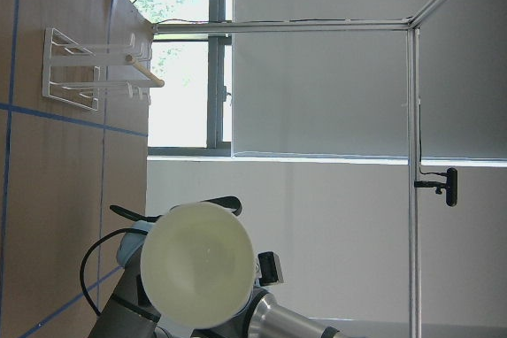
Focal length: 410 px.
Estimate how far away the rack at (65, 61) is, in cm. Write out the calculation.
True size ~ 21.5 cm
Edge pixels: (43, 67), (153, 74)
Apparent size = sqrt((153 - 43)**2 + (74 - 67)**2) = 110 px
Distance from the camera = focal length * true size / apparent size = 410 * 21.5 / 110 = 80.1 cm
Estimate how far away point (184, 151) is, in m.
2.829
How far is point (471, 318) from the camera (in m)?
2.396
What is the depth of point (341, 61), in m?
2.593
